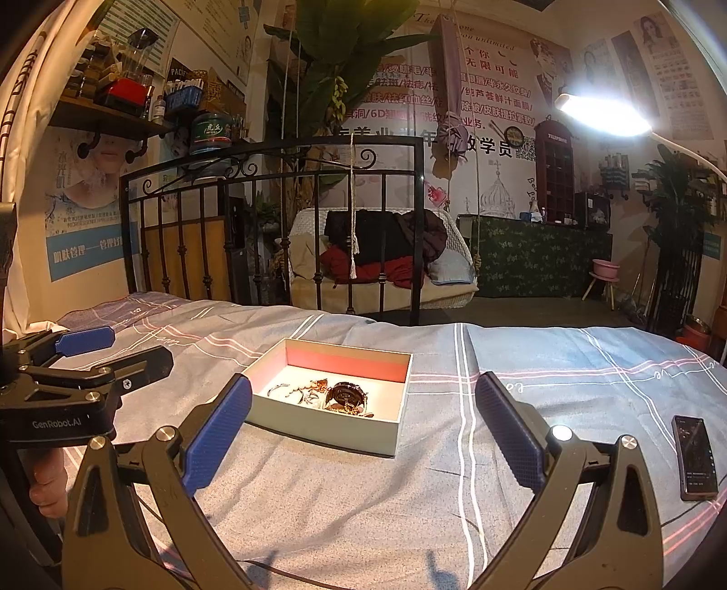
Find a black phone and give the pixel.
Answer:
(694,457)

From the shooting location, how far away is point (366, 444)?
0.826ft

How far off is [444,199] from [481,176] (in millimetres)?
491

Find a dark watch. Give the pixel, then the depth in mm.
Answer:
(347,394), 320 mm

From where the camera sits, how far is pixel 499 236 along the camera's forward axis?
2225 mm

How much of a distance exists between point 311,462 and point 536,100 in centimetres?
373.2

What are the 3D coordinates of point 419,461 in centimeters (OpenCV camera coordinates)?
(5.5, 16.3, 23.2)

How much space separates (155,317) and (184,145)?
52.34 inches

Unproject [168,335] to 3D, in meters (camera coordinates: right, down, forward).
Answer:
(-0.408, 0.088, 0.483)

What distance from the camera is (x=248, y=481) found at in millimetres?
199

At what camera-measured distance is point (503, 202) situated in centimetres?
252.6

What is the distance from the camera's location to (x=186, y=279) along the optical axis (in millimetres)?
961

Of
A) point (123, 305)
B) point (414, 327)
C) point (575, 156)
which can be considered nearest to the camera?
point (414, 327)

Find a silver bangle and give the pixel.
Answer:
(279, 388)

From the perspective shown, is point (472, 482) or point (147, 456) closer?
point (147, 456)

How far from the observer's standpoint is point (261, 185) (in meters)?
2.222

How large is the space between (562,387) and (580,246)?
2.776 m

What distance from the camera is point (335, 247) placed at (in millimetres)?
1606

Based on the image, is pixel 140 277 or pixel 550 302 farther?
pixel 550 302

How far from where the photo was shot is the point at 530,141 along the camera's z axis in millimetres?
2325
